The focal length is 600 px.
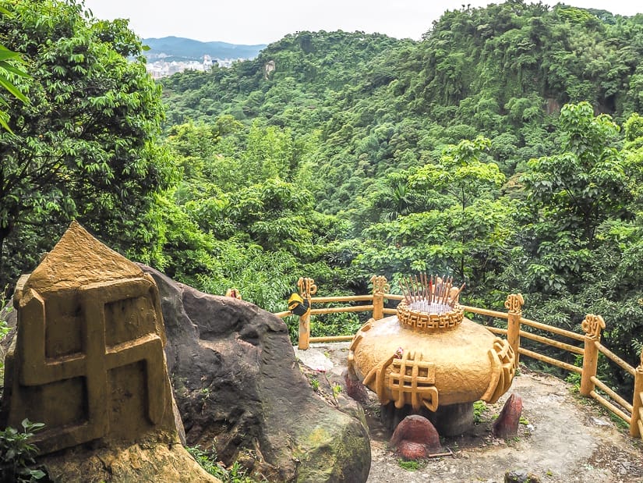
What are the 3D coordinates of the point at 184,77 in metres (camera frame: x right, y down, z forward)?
(-11.20, -13.37, 49.03)

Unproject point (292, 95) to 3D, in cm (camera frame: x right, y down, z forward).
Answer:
(-204, -1033, 4256)

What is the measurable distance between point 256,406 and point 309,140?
2585 centimetres

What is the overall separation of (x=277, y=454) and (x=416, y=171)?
39.5 feet

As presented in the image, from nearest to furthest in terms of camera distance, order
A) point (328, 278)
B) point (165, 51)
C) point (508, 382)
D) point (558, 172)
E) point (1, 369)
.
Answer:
point (1, 369)
point (508, 382)
point (558, 172)
point (328, 278)
point (165, 51)

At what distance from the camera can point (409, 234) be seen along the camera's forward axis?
45.6ft

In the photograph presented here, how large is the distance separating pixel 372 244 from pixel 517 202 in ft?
12.0

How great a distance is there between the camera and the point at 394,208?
15.9 m

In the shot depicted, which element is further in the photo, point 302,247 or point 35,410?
point 302,247

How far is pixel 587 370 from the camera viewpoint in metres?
8.73

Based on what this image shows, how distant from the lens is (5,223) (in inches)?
329

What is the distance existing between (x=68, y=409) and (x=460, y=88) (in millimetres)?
30693

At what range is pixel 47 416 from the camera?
10.8 feet

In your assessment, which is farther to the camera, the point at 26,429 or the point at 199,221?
the point at 199,221

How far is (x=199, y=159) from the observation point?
82.1ft

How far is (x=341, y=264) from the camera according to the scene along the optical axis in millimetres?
16016

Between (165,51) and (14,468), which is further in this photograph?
(165,51)

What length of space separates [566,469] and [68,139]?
7.85 m

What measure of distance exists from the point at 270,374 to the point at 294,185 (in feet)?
40.3

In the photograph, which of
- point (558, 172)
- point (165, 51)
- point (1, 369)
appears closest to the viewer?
point (1, 369)

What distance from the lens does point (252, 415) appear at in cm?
505

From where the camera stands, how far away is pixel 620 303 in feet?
33.3

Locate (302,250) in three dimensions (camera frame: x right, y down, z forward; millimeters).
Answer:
(-502, 221, 15477)
